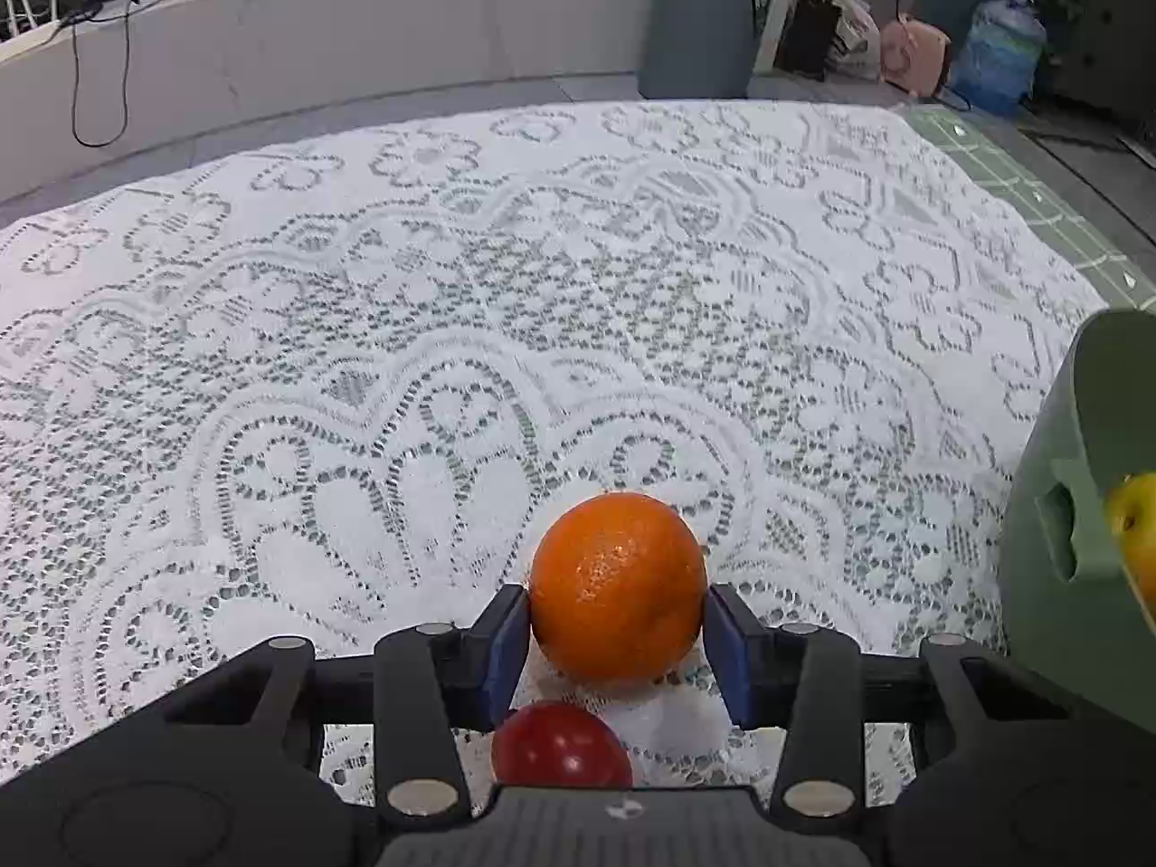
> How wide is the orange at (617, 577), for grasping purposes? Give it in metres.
Maybe 0.039 metres.
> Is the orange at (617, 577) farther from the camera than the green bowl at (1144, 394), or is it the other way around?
The green bowl, I'd say.
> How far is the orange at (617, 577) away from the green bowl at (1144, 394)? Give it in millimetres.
Somewhere around 234 millimetres.
